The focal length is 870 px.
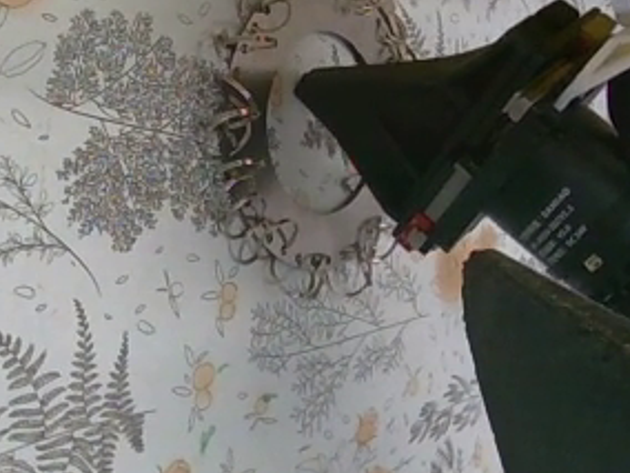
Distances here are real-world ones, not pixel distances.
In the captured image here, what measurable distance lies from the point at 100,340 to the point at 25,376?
0.111ft

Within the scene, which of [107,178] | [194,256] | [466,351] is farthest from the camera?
[466,351]

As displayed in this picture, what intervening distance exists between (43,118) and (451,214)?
157 mm

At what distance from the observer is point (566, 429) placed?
0.369ft

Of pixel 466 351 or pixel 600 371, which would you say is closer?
pixel 600 371

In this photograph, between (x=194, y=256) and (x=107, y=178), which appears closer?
(x=107, y=178)

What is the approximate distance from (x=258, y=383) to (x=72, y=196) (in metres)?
0.136

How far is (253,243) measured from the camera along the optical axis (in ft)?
1.269

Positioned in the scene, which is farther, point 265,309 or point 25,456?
point 265,309

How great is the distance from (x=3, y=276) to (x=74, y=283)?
0.099ft

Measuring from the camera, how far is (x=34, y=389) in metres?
0.300

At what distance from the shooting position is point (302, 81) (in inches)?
15.31

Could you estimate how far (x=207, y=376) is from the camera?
370mm

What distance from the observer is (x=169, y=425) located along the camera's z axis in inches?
13.95

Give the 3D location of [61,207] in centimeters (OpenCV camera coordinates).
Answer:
(-9.0, -1.0, 30.2)

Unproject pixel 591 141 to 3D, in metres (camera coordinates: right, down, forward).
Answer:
(0.097, -0.034, 0.319)

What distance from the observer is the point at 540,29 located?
0.315 m

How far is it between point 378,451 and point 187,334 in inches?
6.58

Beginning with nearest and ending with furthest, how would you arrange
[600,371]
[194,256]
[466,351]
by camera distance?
[600,371] → [194,256] → [466,351]

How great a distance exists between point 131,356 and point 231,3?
0.151 metres

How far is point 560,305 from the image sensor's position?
0.117m

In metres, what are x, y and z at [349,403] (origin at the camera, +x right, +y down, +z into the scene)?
(0.016, 0.084, 0.457)

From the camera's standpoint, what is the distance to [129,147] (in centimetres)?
32.5
